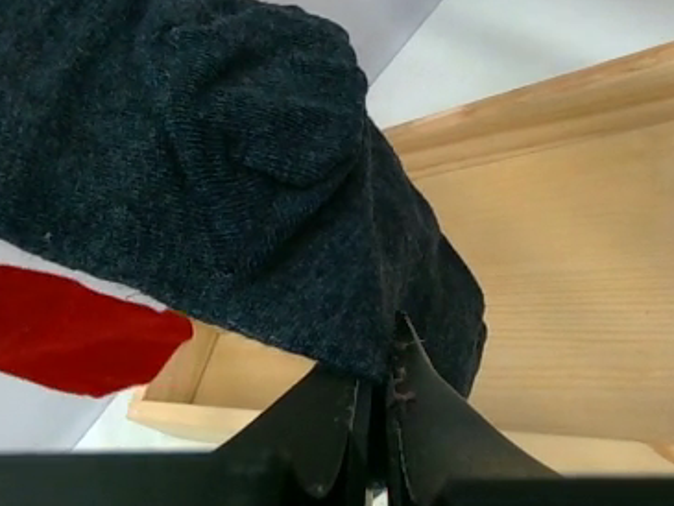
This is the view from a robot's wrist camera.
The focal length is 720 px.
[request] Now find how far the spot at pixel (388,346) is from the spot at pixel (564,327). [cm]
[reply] Approximately 30 cm.
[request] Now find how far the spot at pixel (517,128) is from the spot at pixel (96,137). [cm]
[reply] Approximately 40 cm.
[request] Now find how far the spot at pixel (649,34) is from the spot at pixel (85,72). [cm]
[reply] Approximately 46 cm.
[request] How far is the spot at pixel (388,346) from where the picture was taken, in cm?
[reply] Estimated at 12 cm.
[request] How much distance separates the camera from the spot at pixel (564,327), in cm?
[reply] Approximately 40 cm.
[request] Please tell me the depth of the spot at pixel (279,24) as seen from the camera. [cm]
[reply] Depth: 12 cm.
